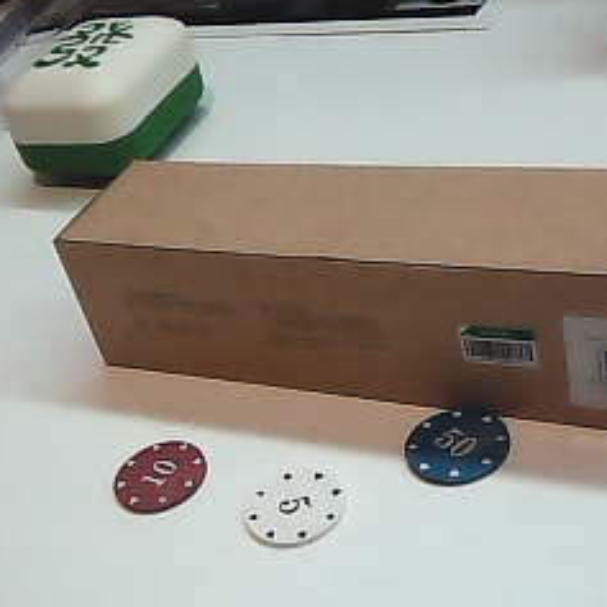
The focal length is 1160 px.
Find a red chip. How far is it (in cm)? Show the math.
Location: (160, 477)
Opposite edges: (116, 499), (203, 456)
Span in pixels = sqrt((203 - 116)^2 + (499 - 456)^2) = 97 px
True span ≈ 3.9 cm
Depth = focal length * true span / span in pixels = 1160 * 3.9 / 97 = 46.6 cm
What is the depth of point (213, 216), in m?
0.469
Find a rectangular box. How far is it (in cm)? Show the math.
Location: (444, 293)
Opposite edges: (435, 405), (448, 167)
Span in pixels = sqrt((448 - 435)^2 + (405 - 167)^2) = 238 px
True span ≈ 9.0 cm
Depth = focal length * true span / span in pixels = 1160 * 9.0 / 238 = 43.9 cm
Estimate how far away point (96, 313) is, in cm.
51.0
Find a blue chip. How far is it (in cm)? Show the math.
Location: (454, 444)
Opposite edges: (405, 460), (507, 434)
Span in pixels = sqrt((507 - 405)^2 + (460 - 434)^2) = 105 px
True span ≈ 3.8 cm
Depth = focal length * true span / span in pixels = 1160 * 3.8 / 105 = 42.0 cm
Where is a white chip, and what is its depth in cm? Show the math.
Location: (290, 503)
Opposite edges: (260, 541), (334, 475)
Span in pixels = sqrt((334 - 260)^2 + (541 - 475)^2) = 99 px
True span ≈ 3.9 cm
Depth = focal length * true span / span in pixels = 1160 * 3.9 / 99 = 45.7 cm
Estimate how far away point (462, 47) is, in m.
0.659
